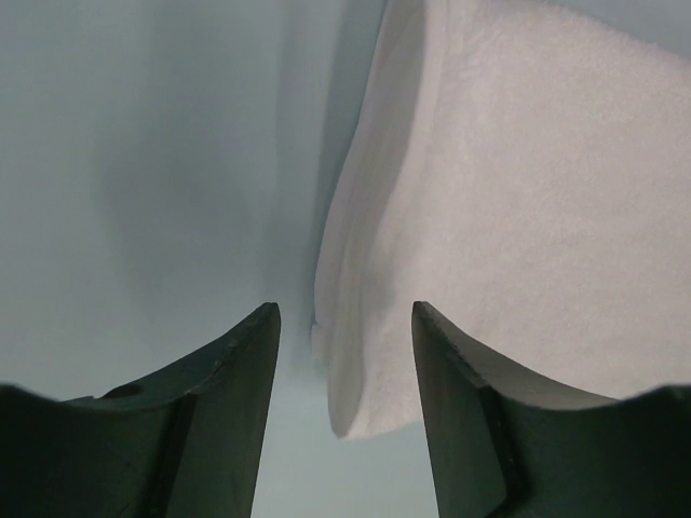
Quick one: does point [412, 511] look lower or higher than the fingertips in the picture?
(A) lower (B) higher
A

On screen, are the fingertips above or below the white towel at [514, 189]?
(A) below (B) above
A

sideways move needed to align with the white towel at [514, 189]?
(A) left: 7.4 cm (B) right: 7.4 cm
B

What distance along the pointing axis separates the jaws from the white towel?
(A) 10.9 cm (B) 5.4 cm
B

